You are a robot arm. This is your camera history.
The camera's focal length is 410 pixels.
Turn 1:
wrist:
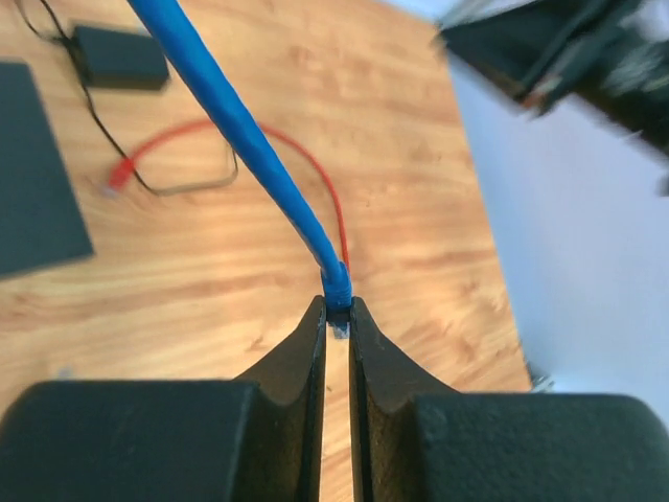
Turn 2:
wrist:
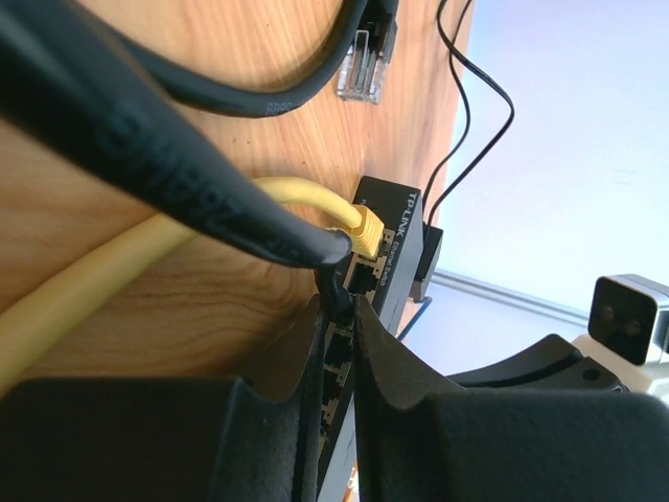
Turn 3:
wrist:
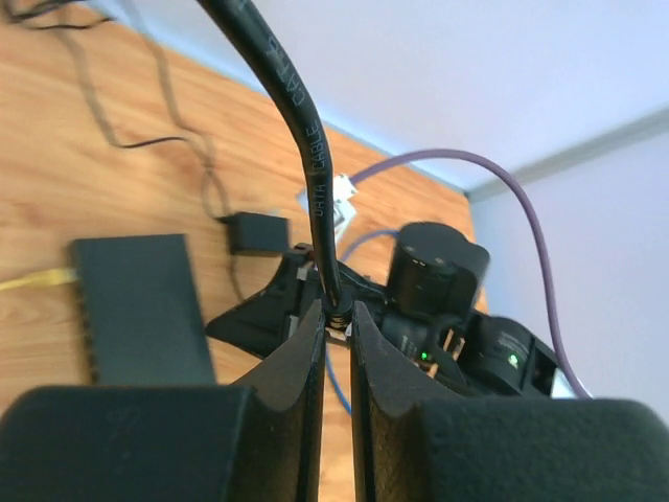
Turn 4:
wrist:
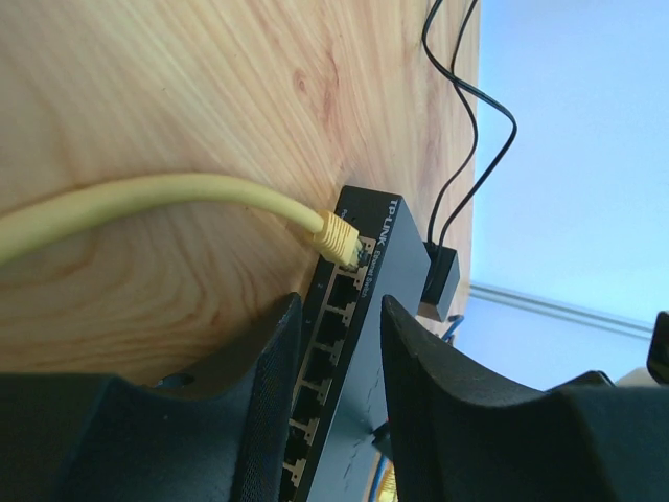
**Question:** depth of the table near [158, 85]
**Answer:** About 3 inches

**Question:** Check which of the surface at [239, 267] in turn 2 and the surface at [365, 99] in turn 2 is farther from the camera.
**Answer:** The surface at [365, 99] in turn 2

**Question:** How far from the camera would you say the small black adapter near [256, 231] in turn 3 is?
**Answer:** About 18 inches

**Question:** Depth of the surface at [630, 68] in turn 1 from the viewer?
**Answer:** About 10 inches

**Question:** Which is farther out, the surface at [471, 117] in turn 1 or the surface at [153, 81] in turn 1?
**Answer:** The surface at [471, 117] in turn 1

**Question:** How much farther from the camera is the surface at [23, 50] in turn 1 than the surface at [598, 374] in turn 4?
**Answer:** 5 inches

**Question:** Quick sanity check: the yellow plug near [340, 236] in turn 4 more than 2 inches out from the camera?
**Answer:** Yes

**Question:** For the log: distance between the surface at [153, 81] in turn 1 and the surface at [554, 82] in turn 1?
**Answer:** About 13 inches

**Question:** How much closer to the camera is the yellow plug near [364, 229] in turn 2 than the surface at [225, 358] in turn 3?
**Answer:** 12 inches

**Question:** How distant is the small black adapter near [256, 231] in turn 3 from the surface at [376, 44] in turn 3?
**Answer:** About 11 inches

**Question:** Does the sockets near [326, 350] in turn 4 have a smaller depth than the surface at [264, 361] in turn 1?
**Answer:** No

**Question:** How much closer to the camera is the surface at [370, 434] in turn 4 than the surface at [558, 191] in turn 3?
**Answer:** 26 inches

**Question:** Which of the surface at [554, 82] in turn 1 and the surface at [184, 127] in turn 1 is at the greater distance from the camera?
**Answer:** The surface at [184, 127] in turn 1

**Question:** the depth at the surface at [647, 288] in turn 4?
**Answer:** About 27 inches

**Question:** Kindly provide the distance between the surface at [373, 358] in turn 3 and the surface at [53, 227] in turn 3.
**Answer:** About 15 inches

